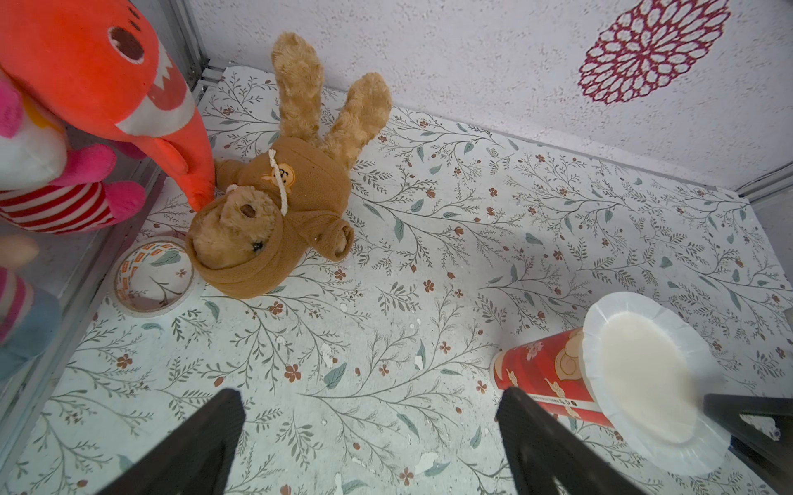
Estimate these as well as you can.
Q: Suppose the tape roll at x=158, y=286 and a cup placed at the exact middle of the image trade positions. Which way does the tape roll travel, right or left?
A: Right.
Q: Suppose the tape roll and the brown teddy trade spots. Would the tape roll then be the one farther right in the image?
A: Yes.
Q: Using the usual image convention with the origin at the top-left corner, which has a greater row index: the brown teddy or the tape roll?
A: The tape roll.
